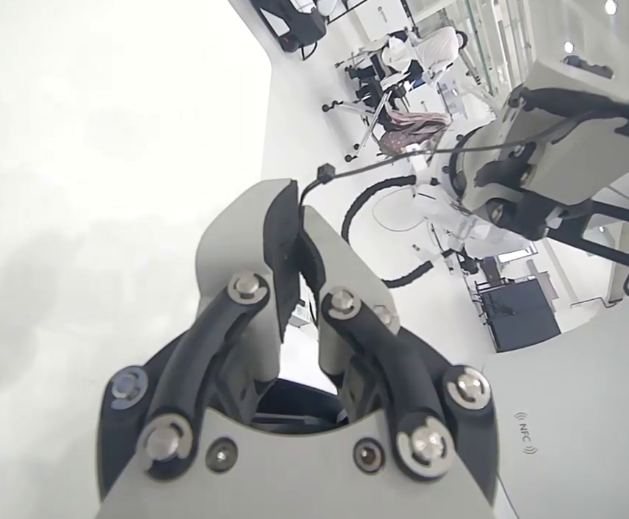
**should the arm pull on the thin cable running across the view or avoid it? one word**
Avoid

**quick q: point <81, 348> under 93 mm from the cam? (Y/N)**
N.

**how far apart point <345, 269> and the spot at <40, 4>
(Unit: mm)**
312 mm.

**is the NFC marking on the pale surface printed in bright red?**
No, the NFC marking is grey.

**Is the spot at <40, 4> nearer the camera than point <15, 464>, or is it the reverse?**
Point <15, 464>.

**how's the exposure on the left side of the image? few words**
Very bright, nearly washed out

